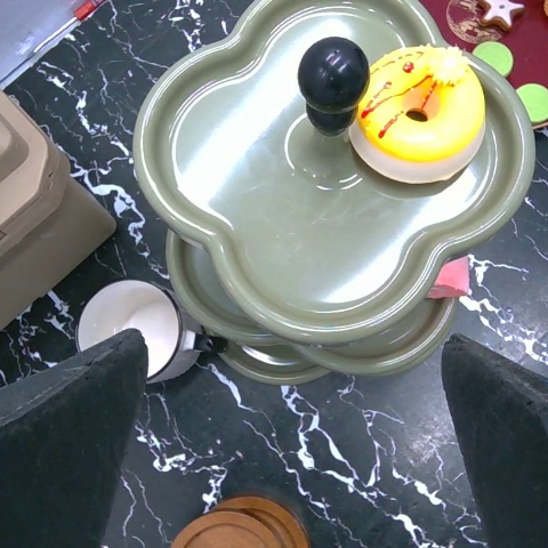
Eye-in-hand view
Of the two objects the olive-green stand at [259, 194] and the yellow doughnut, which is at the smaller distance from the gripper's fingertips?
The olive-green stand.
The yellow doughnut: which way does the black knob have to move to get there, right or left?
Right.
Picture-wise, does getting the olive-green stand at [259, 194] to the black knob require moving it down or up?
Up.
